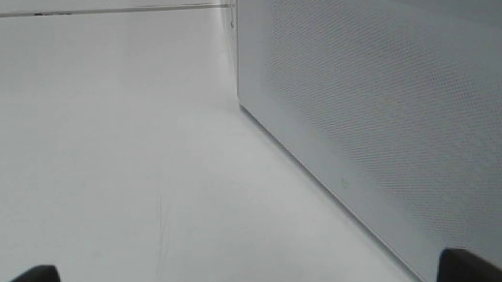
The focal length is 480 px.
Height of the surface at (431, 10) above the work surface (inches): 8.5
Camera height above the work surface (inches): 14.2
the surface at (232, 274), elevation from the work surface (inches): 0.0
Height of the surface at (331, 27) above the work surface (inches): 6.6
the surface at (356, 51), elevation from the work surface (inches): 6.4
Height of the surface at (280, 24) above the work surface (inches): 5.5
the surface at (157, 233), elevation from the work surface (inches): 0.0
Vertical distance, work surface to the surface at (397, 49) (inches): 7.2
